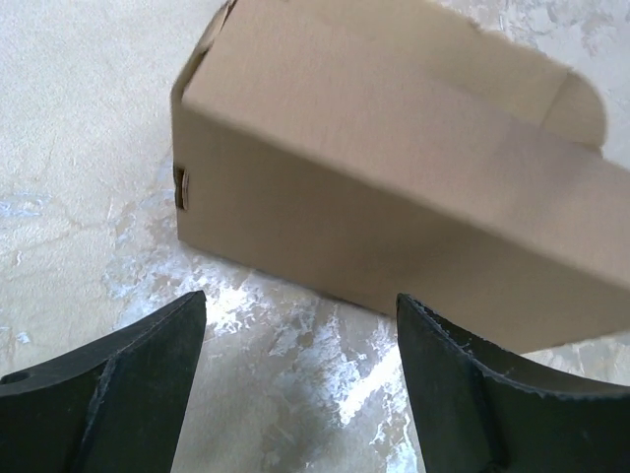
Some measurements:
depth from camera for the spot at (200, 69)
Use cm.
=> The spot at (200, 69) sits about 10.3 centimeters away.
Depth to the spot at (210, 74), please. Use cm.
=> Roughly 10.3 centimeters from the viewpoint.
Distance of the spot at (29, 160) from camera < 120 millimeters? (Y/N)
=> N.
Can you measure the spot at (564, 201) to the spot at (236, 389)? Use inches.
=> About 5.9 inches.
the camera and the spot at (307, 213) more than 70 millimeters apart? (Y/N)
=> Y.
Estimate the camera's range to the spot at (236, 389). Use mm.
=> It's 170 millimeters away.
